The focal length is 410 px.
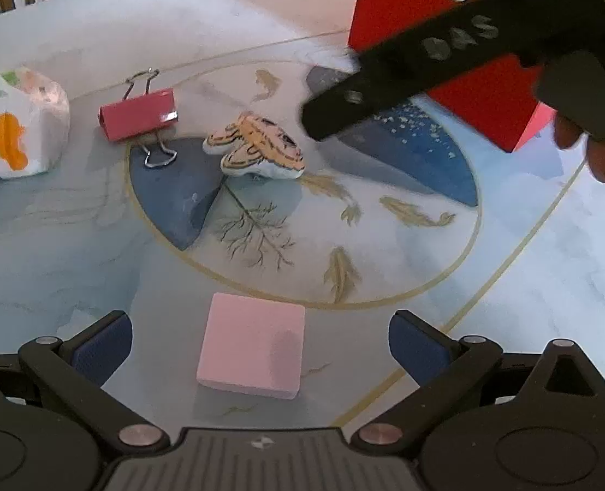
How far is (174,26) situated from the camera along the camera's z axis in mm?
378

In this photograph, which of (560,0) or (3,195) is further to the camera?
(3,195)

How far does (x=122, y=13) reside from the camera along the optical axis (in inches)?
15.40

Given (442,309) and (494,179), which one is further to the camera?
(494,179)

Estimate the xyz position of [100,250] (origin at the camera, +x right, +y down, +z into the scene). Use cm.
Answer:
(-10.7, 0.4, 19.9)

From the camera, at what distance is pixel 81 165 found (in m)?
0.234

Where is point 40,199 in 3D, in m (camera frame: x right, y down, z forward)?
(-0.159, -0.026, 0.211)

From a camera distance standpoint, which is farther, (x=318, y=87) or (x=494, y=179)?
(x=318, y=87)

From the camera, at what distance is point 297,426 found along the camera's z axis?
0.165 metres

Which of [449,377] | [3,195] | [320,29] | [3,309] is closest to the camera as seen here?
[449,377]

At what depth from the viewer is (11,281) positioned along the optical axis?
176mm

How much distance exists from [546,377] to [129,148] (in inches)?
10.27

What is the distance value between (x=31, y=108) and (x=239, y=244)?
0.508 feet

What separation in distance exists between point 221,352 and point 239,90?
0.225 meters

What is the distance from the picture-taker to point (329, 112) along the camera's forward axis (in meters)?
0.143

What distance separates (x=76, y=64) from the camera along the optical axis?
1.014 feet

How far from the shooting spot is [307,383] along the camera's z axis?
177mm

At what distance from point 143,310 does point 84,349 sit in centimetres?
9.3

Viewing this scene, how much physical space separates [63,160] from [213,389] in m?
0.182

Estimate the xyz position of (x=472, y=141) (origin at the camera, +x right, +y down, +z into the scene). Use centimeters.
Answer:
(14.8, -8.7, 32.4)

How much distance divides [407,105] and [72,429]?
13.78 inches

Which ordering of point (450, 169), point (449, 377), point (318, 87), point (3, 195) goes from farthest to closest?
point (318, 87)
point (450, 169)
point (3, 195)
point (449, 377)

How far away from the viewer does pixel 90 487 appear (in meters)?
0.046
